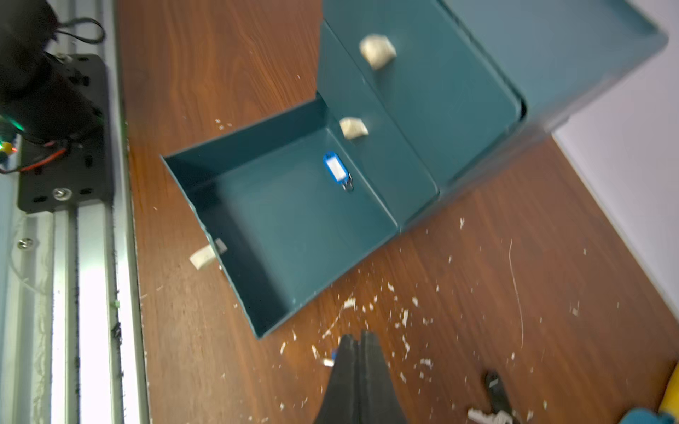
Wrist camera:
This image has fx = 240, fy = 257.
Question: Range to the table at (477, 257)? [meters]
Answer: 0.364 m

Question: So is the open drawer at (293, 235) further from the camera than 0.59 m, would you say? Answer yes or no.
Answer: no

Question: By what amount is pixel (106, 191) deeper than pixel (513, 107)? [meters]
Answer: 0.147 m

Question: What's the z-distance of pixel (406, 209) from the camera? [meters]
Answer: 0.272 m

Question: Find the distance between the open drawer at (293, 235) and pixel (513, 107). [meters]
Answer: 0.245 m

Question: Checking: how far is pixel (463, 106) from my camera right now? [meters]
Answer: 0.145 m

